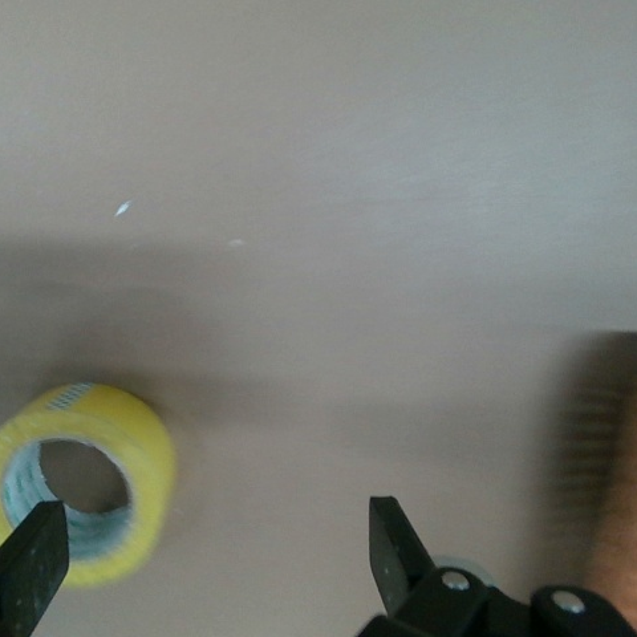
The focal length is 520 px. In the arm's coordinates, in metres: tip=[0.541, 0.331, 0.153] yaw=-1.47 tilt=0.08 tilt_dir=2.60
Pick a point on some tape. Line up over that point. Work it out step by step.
Tape: pixel (112, 543)
Going straight down, the gripper lands at: (243, 374)
Gap right in the image ≈ -0.077 m
Gap up in the image ≈ -0.091 m
Image right, in the arm's axes = (cos(yaw), sin(yaw)) = (cos(-1.47), sin(-1.47)) = (0.101, -0.995)
Image up, in the arm's axes = (-sin(yaw), cos(yaw)) = (0.995, 0.101)
Move = gap right × image right + gap up × image up = -0.077 × (0.101, -0.995) + (-0.091) × (0.995, 0.101) = (-0.098, 0.067) m
Goal = tip + move = (0.541, 0.331) + (-0.098, 0.067) = (0.443, 0.398) m
Length of the move = √((-0.098)² + 0.067²) = 0.119 m
Already lined up (within 0.02 m)? 0.119 ≥ 0.02, so no
